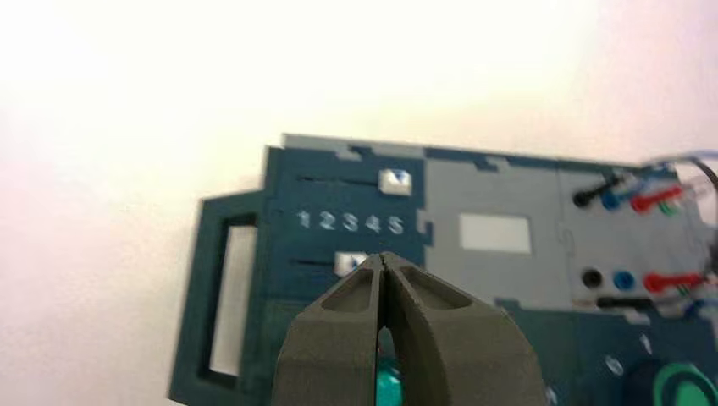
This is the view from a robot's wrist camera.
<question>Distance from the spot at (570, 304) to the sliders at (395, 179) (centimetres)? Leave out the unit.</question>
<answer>14.1</answer>
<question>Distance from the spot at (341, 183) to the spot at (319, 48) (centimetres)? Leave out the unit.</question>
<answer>20.0</answer>
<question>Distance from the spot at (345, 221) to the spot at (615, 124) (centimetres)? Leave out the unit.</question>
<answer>33.3</answer>
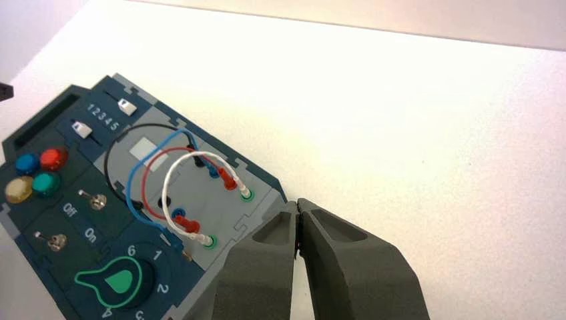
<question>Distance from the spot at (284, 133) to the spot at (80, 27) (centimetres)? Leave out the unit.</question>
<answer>57.0</answer>
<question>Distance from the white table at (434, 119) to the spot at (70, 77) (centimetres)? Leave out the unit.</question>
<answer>65.7</answer>
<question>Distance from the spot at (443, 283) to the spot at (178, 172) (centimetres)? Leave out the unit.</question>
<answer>30.4</answer>
